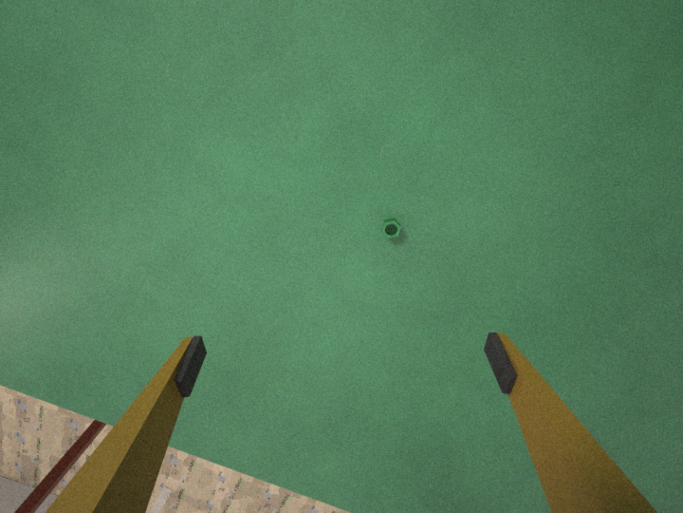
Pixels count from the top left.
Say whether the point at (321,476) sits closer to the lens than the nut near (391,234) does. nope
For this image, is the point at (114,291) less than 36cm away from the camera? yep
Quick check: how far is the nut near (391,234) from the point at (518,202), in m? Looks like 0.07m.
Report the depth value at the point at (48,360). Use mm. About 273mm.
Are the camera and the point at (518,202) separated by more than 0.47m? nope
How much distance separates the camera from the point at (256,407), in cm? It's roughly 27cm from the lens.
